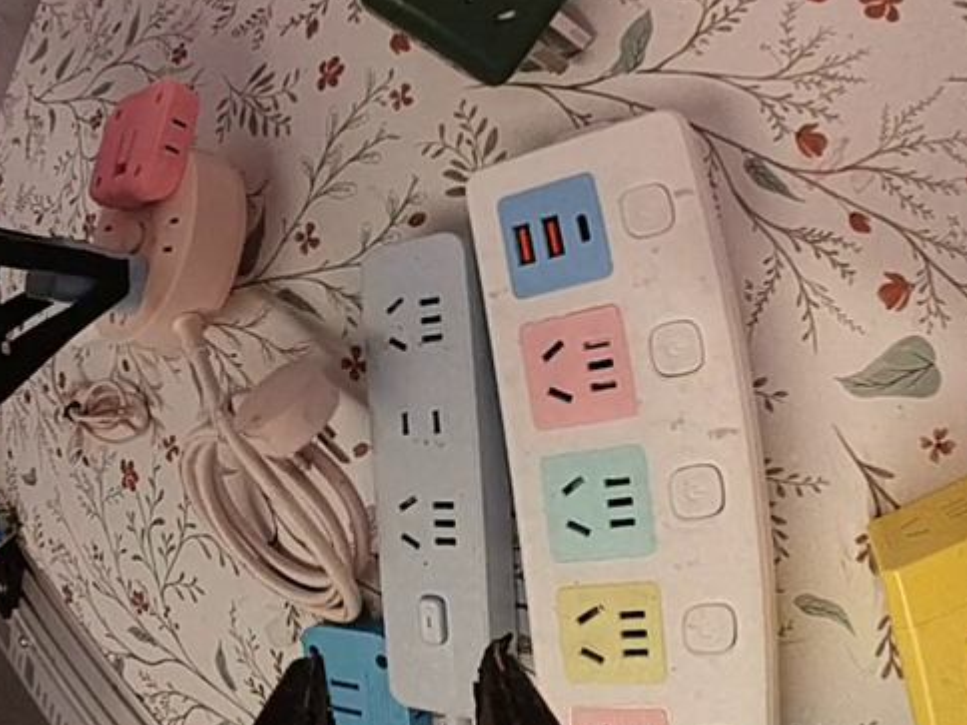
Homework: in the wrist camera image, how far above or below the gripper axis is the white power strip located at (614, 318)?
Up: 0.9 centimeters.
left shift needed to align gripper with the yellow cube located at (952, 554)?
No.
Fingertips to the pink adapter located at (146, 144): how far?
24.6 centimeters.
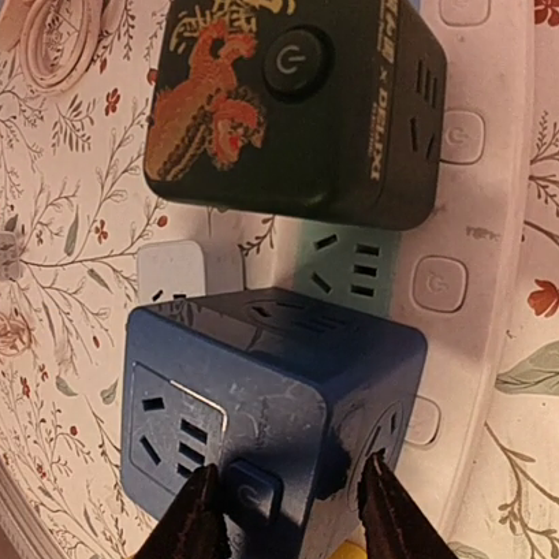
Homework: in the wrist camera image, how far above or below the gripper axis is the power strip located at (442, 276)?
Up: 2.6 centimeters.
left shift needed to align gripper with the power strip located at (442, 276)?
No.
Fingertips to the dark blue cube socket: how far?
2.7 centimeters.
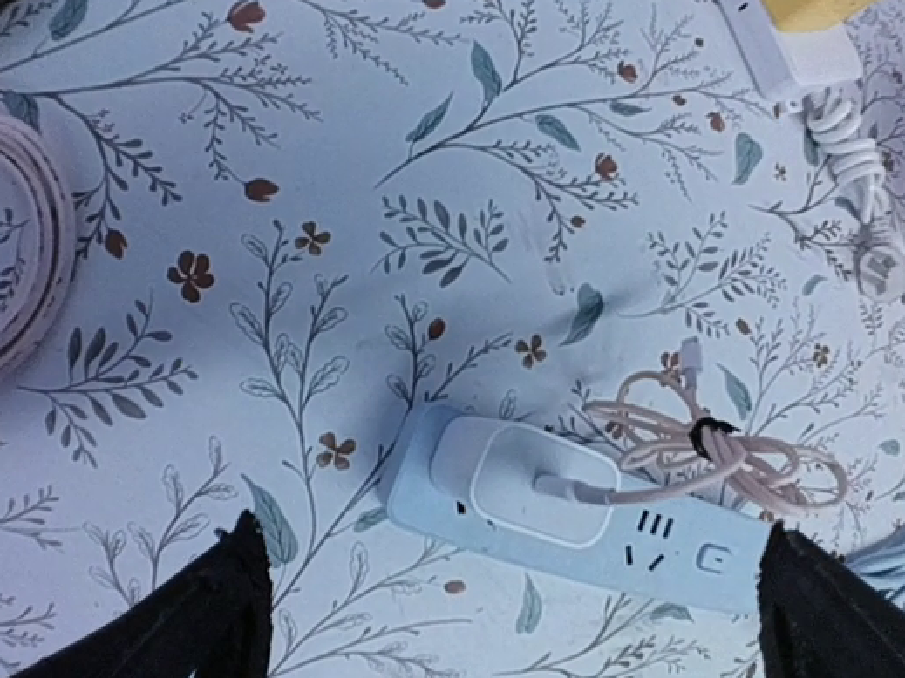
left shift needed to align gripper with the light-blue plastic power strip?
No.
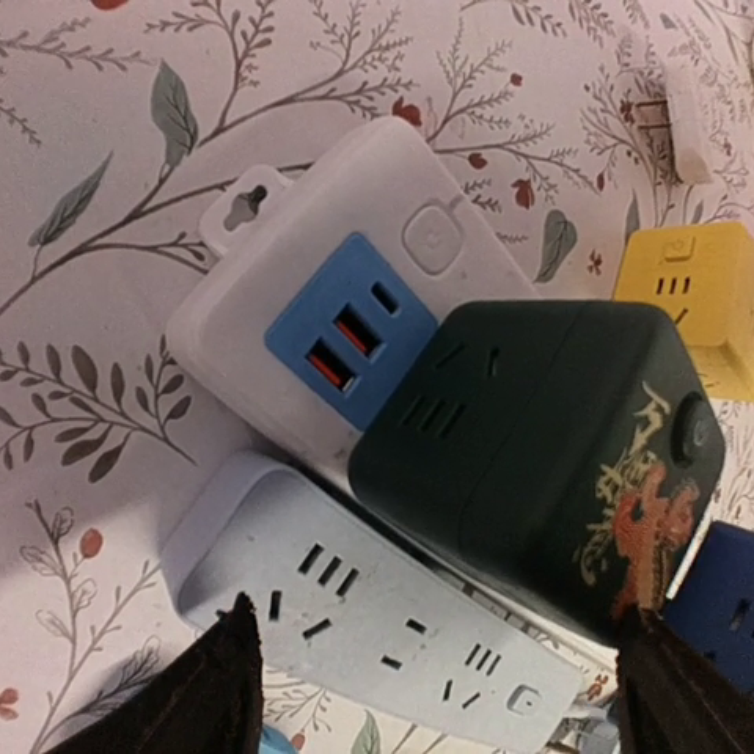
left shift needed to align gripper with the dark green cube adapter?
No.
